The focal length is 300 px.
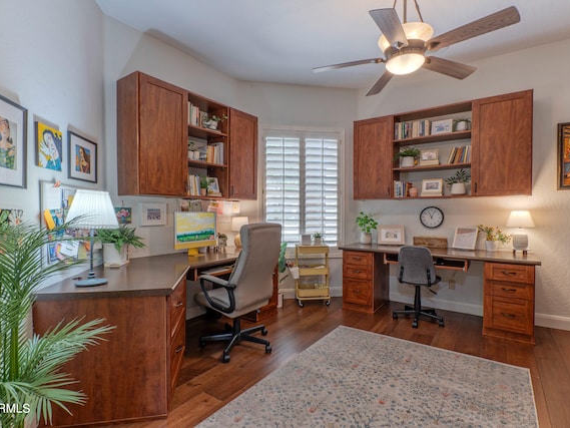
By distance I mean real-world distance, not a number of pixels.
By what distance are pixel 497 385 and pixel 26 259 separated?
2.96 m

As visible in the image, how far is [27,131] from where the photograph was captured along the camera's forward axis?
175 centimetres

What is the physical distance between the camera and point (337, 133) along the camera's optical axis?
445 centimetres

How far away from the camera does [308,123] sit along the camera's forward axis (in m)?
4.39

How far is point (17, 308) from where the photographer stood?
1098 millimetres

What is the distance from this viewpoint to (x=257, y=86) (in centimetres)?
428

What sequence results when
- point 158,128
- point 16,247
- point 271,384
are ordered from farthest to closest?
point 158,128 > point 271,384 > point 16,247

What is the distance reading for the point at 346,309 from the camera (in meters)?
3.89

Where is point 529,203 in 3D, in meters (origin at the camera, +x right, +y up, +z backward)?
(2.75, 0.11, -3.44)

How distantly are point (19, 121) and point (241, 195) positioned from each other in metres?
2.30

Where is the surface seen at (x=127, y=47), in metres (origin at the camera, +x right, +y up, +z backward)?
(-1.56, 1.65, -2.95)

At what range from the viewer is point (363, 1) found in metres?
2.62

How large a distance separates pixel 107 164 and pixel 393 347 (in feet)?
10.4

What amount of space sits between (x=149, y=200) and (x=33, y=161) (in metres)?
1.31

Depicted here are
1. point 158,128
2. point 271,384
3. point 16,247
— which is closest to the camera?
point 16,247

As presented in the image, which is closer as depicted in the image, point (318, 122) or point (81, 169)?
point (81, 169)

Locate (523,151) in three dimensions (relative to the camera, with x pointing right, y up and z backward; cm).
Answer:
(249, 65, -320)

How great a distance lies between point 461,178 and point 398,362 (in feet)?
7.74

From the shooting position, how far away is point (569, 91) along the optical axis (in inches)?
128

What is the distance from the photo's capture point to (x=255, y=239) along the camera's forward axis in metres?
2.48

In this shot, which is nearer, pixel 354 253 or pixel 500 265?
pixel 500 265

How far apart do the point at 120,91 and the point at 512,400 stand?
3938 millimetres

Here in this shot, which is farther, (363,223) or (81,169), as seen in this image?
(363,223)
